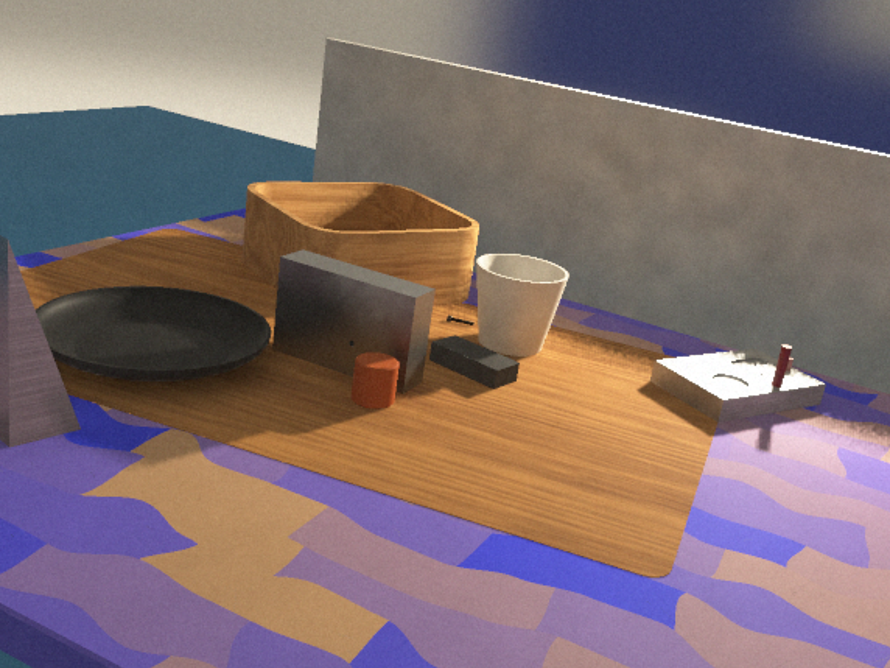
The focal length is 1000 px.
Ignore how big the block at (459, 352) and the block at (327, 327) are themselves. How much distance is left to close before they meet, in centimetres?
4 centimeters.
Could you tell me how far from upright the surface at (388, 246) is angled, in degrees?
0°.
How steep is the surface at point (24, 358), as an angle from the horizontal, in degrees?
90°.
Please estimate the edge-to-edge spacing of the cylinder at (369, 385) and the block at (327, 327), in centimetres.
1 centimeter.
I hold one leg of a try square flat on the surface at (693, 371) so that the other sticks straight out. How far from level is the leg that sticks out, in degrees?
89°.
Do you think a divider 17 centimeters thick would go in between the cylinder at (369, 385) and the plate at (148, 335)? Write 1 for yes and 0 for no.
0
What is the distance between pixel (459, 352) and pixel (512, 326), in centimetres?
7 centimeters.
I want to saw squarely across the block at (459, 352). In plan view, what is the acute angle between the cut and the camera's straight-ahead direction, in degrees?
41°.
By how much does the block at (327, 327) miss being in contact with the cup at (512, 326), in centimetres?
10 centimeters.
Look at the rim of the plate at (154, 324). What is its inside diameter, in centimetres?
19 centimeters.
